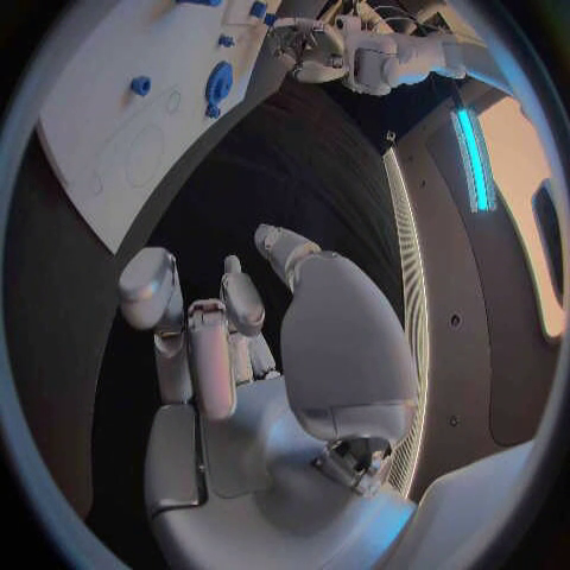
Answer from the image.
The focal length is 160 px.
Question: Given point (198, 122) and point (173, 127), return the one closer to the camera. Use a full sentence.
Answer: Of point (198, 122) and point (173, 127), the camera is closer to point (173, 127).

Question: From point (198, 122), how far is point (173, 127)? Round it. Use a full sentence.
Answer: The segment joining point (198, 122) and point (173, 127) has a length of 7 centimetres.

Question: How far into the scene is point (191, 138), counting from the camera? Round it. Use a full sentence.
Answer: The camera is separated from point (191, 138) by 20 centimetres.

